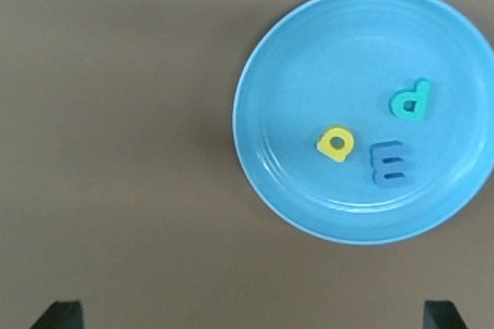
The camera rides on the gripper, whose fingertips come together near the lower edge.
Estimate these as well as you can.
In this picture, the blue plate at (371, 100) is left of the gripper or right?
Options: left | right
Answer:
right
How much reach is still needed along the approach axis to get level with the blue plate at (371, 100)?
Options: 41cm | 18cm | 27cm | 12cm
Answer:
27cm
